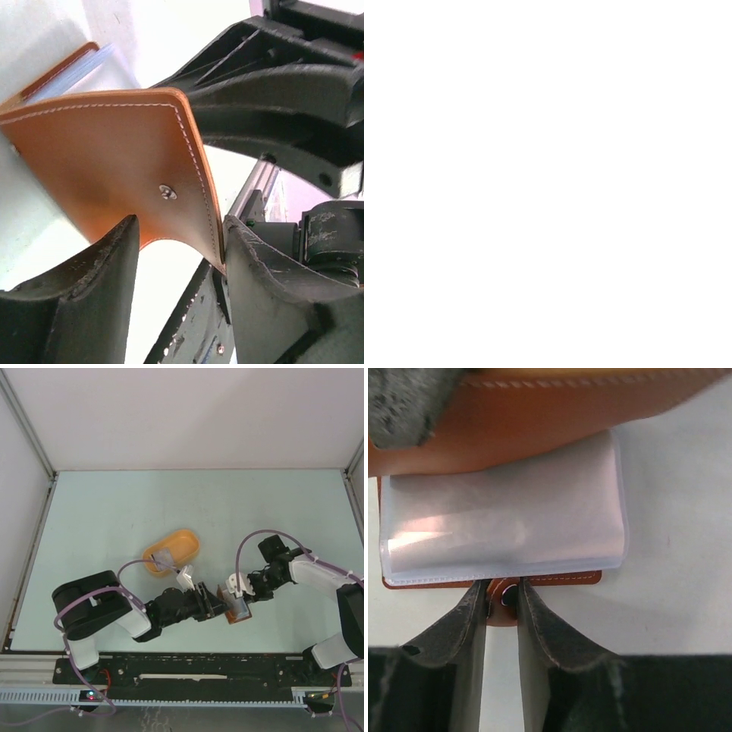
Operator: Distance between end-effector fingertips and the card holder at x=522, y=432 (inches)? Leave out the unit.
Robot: 3.1
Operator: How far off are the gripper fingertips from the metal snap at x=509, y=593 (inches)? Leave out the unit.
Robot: 0.4
